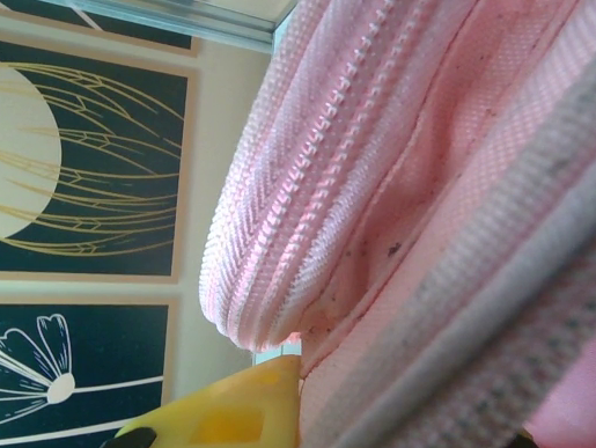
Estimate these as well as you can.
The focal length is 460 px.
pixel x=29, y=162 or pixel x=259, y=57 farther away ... pixel x=259, y=57
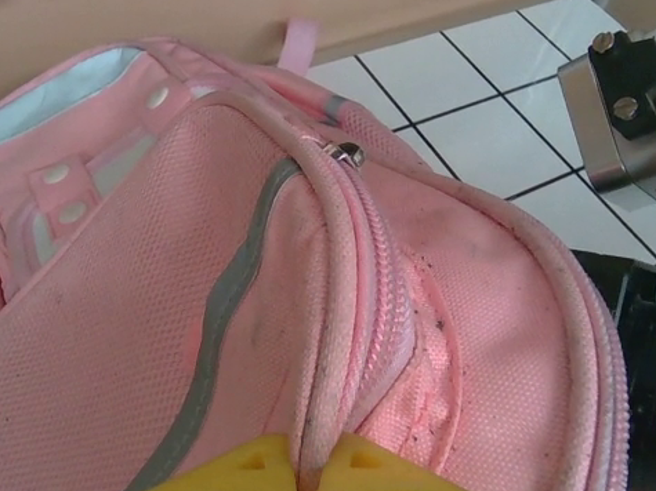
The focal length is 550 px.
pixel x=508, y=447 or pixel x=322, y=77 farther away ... pixel x=322, y=77
